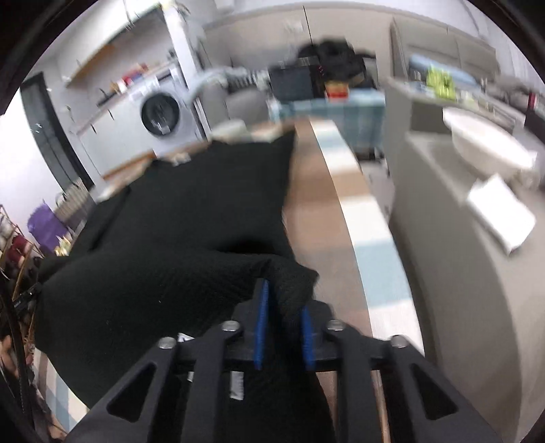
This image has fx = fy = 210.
Depth reading at the spot at pixel (175, 96), in cm? A rough figure will do.
Answer:
Depth: 165 cm.
Depth reading at the spot at pixel (210, 83), in cm? A rough figure will do.
Answer:
Depth: 145 cm.
Depth reading at the spot at pixel (148, 361), in cm? A rough figure will do.
Answer:
Depth: 5 cm.
